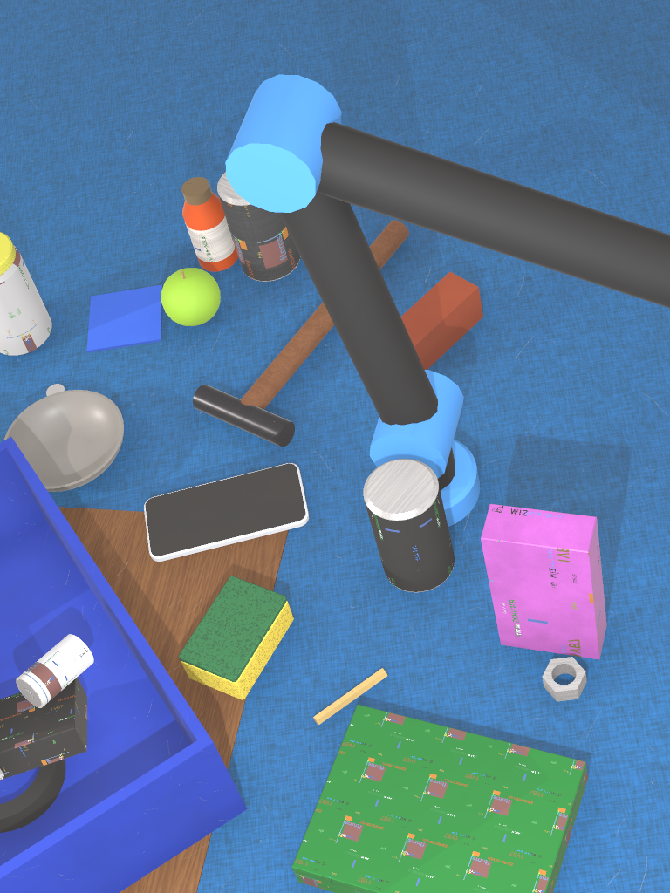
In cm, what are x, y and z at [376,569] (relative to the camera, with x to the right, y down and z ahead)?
(3.8, 11.3, 150.2)

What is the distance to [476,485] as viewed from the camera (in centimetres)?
151.3

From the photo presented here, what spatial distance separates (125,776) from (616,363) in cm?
62.0

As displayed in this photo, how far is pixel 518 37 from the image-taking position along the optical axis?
6.357 feet

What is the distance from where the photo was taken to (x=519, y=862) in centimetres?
126.9

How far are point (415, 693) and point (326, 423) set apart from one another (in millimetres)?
326

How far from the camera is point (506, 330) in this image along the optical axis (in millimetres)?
1654

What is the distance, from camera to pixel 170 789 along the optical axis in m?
1.289

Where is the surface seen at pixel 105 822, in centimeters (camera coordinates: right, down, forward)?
(-18.0, 29.4, 126.8)

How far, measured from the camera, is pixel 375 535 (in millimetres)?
1435

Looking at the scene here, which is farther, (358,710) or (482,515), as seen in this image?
(482,515)

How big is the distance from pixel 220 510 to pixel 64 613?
177mm

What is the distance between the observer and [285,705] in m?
1.429

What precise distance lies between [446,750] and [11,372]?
0.682m

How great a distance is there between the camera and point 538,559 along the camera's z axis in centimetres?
130.1

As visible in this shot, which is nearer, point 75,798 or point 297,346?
point 75,798

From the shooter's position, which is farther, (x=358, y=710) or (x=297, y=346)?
(x=297, y=346)
